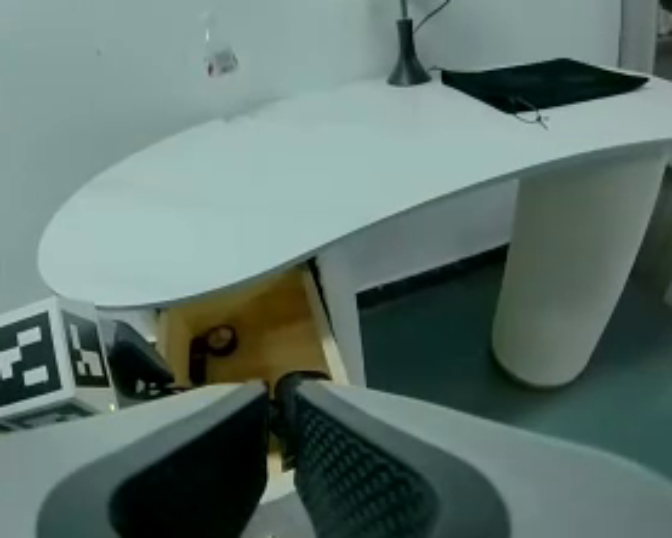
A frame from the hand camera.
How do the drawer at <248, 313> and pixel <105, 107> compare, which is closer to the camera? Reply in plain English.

The nearer to the camera, of the drawer at <248, 313> and pixel <105, 107>, is the drawer at <248, 313>.

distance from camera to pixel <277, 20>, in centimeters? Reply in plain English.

The distance from the camera to pixel <277, 20> is 67.9 cm.

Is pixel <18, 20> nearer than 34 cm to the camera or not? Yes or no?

no

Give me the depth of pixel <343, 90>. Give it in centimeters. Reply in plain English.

The range from the camera to pixel <343, 90> is 77.0 cm.

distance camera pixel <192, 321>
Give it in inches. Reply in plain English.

Pixel <192, 321> is at a depth of 21.8 in.

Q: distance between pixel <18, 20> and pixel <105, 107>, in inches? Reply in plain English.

The 3D distance between pixel <18, 20> and pixel <105, 107> comes to 11.3 in.

